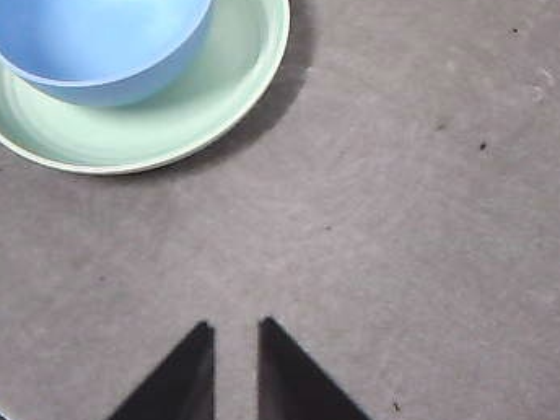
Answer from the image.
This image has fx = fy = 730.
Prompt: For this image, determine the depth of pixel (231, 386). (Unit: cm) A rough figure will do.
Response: It's 36 cm away.

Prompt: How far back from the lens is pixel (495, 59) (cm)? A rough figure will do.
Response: Estimated at 43 cm.

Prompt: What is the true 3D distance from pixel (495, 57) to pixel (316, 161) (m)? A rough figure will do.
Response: Just about 0.12 m.

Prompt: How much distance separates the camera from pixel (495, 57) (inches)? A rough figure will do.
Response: Depth: 17 in.

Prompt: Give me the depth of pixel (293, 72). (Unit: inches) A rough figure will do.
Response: Depth: 17 in.

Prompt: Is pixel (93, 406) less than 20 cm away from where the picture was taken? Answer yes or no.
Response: no

